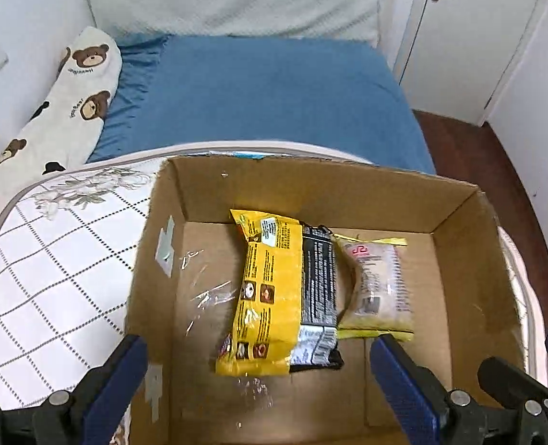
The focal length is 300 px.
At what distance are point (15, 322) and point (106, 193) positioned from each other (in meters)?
0.19

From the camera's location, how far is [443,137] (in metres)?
1.59

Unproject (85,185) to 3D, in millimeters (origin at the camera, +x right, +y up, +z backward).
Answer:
(-237, 53, -315)

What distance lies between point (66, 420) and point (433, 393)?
10.4 centimetres

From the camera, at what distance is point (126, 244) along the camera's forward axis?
0.27 m

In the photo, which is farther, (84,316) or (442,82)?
(442,82)

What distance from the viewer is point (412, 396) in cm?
7.1

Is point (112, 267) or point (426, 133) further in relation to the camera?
point (426, 133)

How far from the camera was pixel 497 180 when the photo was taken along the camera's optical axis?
1437 millimetres

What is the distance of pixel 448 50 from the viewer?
1.48 meters

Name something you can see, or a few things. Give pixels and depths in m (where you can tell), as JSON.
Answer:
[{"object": "yellow-and-black snack bag", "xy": [279, 297]}, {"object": "white door", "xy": [480, 14]}, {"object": "open cardboard box", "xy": [466, 234]}, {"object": "bear-print pillow", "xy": [73, 100]}, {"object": "white checked cloth", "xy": [40, 292], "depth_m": 0.232}, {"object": "blue sheet", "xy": [264, 95]}]

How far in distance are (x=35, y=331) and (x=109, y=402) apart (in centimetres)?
25.2

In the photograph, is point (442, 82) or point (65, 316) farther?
point (442, 82)

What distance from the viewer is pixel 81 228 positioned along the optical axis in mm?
274

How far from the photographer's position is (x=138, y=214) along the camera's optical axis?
286 millimetres

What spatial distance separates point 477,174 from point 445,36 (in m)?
0.94

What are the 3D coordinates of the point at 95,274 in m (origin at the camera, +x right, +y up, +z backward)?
(-0.178, -0.048, -0.251)

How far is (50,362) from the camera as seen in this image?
202mm
